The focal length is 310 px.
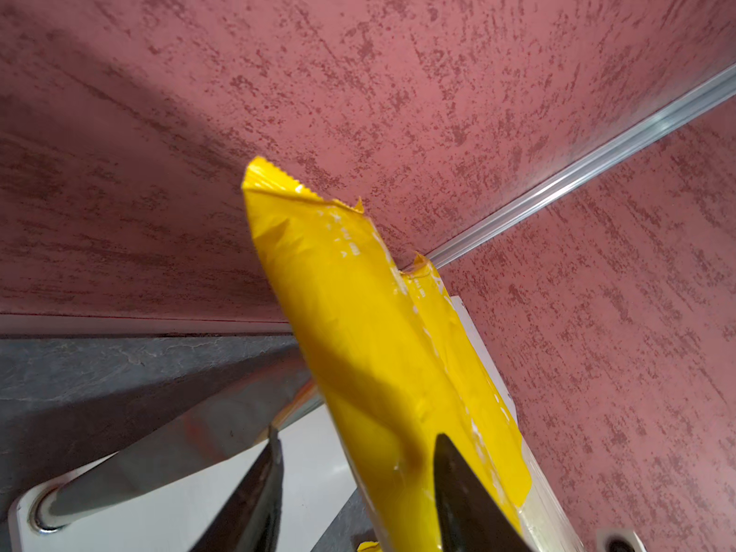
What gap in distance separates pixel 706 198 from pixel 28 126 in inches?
34.34

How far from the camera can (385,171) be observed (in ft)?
1.197

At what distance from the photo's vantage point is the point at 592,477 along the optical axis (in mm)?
571

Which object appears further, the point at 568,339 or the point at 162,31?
the point at 568,339

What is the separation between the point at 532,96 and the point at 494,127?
4.6cm

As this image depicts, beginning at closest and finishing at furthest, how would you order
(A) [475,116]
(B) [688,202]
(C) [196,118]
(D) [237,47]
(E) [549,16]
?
(D) [237,47] < (C) [196,118] < (E) [549,16] < (A) [475,116] < (B) [688,202]

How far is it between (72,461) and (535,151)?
0.672 metres

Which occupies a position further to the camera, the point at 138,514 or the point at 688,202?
the point at 688,202

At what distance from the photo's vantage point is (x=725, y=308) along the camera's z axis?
1.737 ft

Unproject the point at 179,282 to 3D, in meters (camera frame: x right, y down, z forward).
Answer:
(-0.240, 0.008, 0.392)

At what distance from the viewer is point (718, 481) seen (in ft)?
1.664

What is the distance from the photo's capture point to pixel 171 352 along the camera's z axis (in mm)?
434

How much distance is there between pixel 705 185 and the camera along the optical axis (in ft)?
1.836

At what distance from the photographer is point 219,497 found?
33.8cm

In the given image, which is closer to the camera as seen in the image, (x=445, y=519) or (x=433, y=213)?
(x=445, y=519)

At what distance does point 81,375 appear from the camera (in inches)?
13.18

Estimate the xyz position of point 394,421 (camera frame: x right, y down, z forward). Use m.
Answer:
(0.007, 0.039, 0.092)

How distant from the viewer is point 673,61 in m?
0.427

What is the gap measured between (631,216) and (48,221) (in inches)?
32.59

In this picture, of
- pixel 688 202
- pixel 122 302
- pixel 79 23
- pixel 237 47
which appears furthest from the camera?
pixel 688 202

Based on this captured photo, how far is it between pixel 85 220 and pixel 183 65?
6.36 inches

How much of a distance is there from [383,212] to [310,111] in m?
0.216

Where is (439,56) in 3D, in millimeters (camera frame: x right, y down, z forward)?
(58, -167, 256)
